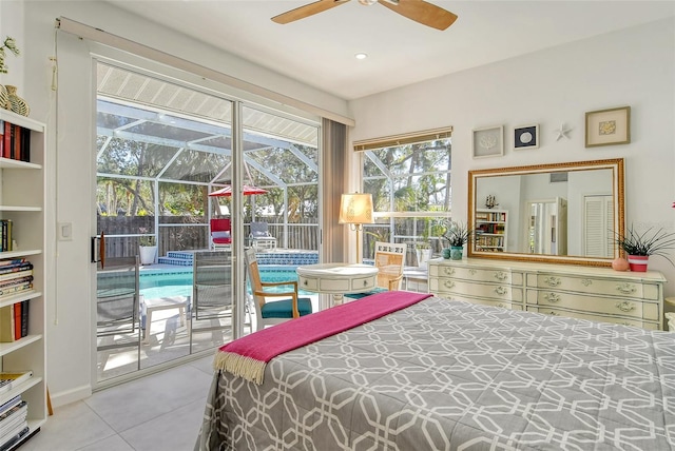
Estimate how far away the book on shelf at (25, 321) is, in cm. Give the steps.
Opposite edges: (25, 300), (25, 336)
True size ≈ 20.7 cm
Size in pixels = 336 − 300 = 36 px
Focal length ≈ 360 px
Depth = focal length × true size ÷ size in pixels = 360 × 20.7 ÷ 36 = 207.0 cm
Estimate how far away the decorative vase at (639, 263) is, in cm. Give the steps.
Opposite edges: (627, 260), (648, 260)
True size ≈ 15.7 cm
Size in pixels = 648 − 627 = 21 px
Depth = focal length × true size ÷ size in pixels = 360 × 15.7 ÷ 21 = 269.1 cm
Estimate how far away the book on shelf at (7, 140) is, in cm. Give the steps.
Opposite edges: (7, 122), (5, 158)
True size ≈ 19.2 cm
Size in pixels = √((7 − 5)² + (158 − 122)²) = 36 px
Depth = focal length × true size ÷ size in pixels = 360 × 19.2 ÷ 36 = 192.0 cm
